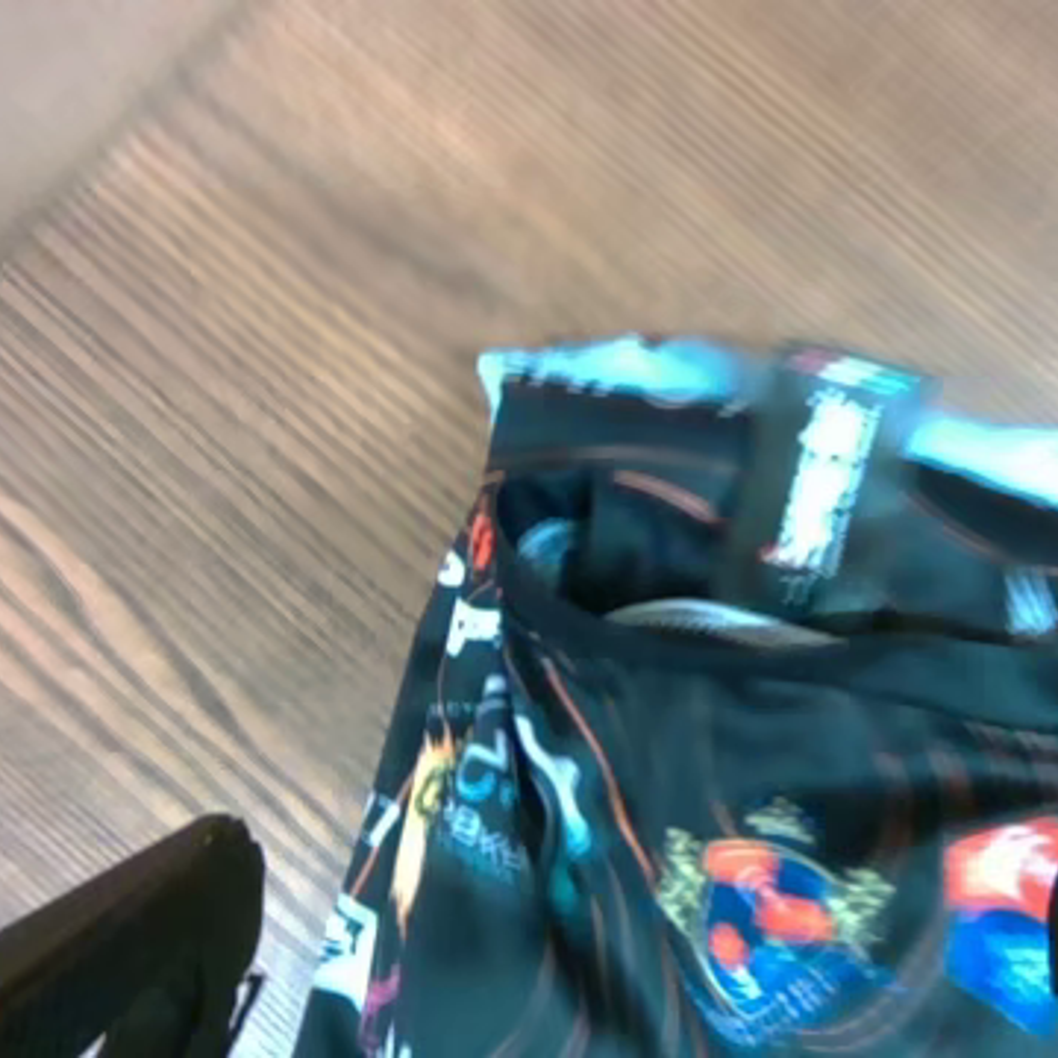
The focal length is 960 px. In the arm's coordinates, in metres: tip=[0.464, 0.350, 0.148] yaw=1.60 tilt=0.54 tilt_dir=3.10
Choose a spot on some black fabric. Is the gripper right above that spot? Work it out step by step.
Black fabric: pixel (677, 809)
Spot straight below the gripper: (640, 749)
Gap right in the image ≈ 0.007 m
Gap up in the image ≈ -0.010 m
Image right, in the arm's axes = (cos(yaw), sin(yaw)) = (cos(1.60), sin(1.60)) = (-0.029, 1.000)
Image up, in the arm's axes = (-sin(yaw), cos(yaw)) = (-1.000, -0.029)
Move = gap right * image right + gap up * image up = 0.007 * (-0.029, 1.000) + (-0.010) * (-1.000, -0.029) = (0.010, 0.007) m
Target = tip + move = (0.464, 0.350) + (0.010, 0.007) = (0.474, 0.357) m
Distance to move = sqrt(0.010^2 + 0.007^2) = 0.012 m
Lined up (within 0.02 m)? 0.012 < 0.02, so yes
